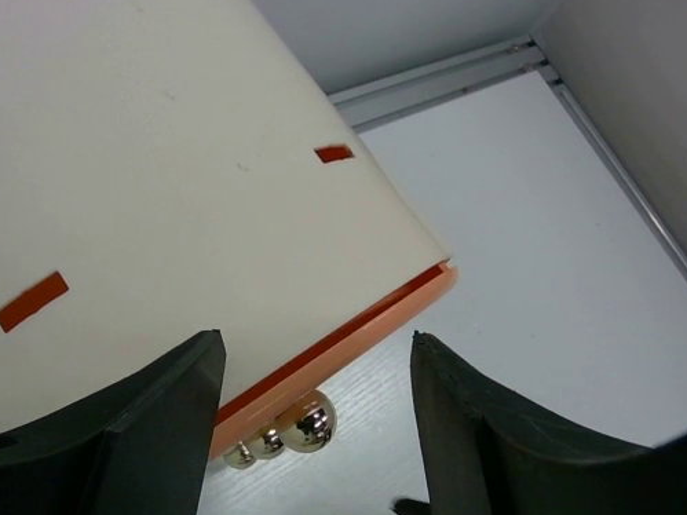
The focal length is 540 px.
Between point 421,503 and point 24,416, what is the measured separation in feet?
0.651

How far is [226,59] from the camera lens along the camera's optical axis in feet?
0.642

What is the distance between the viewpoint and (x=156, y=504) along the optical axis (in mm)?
94

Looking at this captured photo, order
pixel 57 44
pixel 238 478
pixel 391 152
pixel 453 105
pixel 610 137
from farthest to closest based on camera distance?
pixel 610 137 → pixel 453 105 → pixel 391 152 → pixel 238 478 → pixel 57 44

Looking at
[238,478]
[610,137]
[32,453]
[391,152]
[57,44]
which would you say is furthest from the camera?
[610,137]

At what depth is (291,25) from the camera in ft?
1.447

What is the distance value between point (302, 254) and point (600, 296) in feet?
1.514

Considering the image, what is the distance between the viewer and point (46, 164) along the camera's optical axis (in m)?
0.160

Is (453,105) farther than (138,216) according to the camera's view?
Yes

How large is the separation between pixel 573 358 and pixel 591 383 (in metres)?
0.028

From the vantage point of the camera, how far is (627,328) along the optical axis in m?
0.538

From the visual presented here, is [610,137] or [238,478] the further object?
[610,137]

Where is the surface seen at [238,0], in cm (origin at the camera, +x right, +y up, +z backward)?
(-4.3, 10.6, -22.5)

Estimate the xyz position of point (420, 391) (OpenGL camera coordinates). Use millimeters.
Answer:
(19, -33, -130)

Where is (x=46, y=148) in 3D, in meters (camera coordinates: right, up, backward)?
(-0.089, 0.033, -0.161)

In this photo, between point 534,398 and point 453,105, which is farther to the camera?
point 453,105

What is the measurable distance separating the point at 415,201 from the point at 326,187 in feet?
1.091

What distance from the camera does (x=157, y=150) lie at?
0.169 metres

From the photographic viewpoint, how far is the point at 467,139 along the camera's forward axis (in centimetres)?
56.5

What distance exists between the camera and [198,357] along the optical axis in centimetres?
12.4

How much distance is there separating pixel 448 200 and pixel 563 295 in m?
0.147

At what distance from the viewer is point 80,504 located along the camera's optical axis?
0.219ft

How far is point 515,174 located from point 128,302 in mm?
491
